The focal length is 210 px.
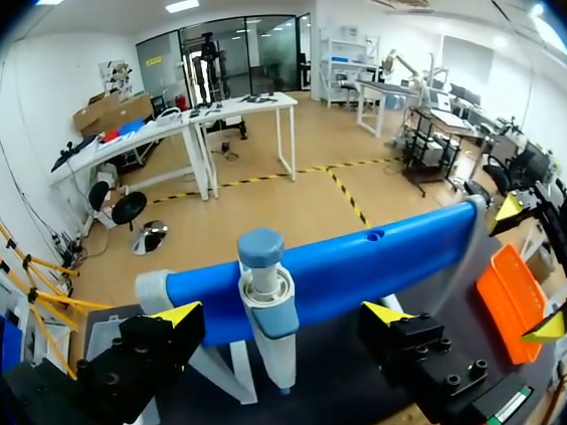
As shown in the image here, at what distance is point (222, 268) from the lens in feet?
0.380

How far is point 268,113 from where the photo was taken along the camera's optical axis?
359.5cm

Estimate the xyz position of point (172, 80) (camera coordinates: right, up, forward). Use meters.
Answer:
(-2.670, 3.285, 3.974)

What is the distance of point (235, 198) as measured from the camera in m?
1.819

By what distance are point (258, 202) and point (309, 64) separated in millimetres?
4836

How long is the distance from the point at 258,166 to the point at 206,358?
2148 mm

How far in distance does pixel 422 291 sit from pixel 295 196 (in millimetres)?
1491

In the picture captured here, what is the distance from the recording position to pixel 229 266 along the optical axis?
0.117 meters

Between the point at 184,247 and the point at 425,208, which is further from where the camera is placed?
the point at 425,208

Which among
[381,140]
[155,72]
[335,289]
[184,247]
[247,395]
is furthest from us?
[155,72]

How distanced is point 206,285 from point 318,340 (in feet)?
0.919

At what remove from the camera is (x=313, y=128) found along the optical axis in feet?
9.617

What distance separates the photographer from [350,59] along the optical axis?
136.06 inches

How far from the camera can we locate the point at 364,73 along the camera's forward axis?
3593 millimetres

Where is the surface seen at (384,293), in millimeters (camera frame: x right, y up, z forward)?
(83, -65, 151)

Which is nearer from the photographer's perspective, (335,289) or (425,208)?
(335,289)

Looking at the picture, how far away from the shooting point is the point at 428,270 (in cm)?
15.6

